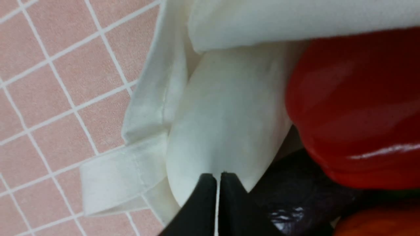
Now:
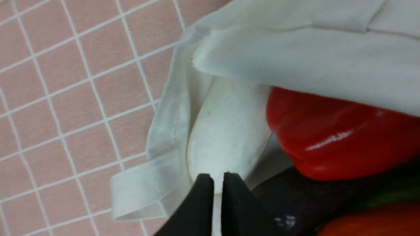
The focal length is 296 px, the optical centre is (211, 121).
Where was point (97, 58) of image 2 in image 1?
[53, 34]
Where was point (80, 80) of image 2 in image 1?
[38, 63]
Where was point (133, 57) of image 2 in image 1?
[96, 29]
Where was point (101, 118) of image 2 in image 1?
[69, 107]
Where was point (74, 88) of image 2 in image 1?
[32, 73]
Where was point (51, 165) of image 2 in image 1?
[22, 164]
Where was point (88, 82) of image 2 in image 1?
[47, 65]
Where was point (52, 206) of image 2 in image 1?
[30, 209]
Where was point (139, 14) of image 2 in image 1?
out of view
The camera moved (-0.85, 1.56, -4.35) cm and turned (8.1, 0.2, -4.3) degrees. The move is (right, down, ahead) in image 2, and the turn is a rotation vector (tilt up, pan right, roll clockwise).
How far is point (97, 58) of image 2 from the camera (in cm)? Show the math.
In image 1: (53, 34)
Lens distortion: small
Corrected for the turn = (53, 34) rotated by (-8.1, -0.2, 4.3) degrees = (62, 67)
Shift in x = 62 - 97 = -35 px
Pixels from centre = 62 - 211 = -149 px
Depth = (focal length · move right - pixels from centre · move ahead) / shift = (296 · (-0.85) - (-149) · (-4.35)) / (-35) = (-251.6 - 648.15) / (-35) = -899.75 / (-35) = 25.7 cm
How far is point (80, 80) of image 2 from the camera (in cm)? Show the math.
In image 1: (38, 63)
Lens distortion: small
Corrected for the turn = (38, 63) rotated by (-8.1, -0.2, 4.3) degrees = (43, 93)
Shift in x = 43 - 80 = -37 px
Pixels from centre = 43 - 211 = -168 px
Depth = (focal length · move right - pixels from centre · move ahead) / shift = (296 · (-0.85) - (-168) · (-4.35)) / (-37) = (-251.6 - 730.8) / (-37) = -982.4 / (-37) = 26.6 cm
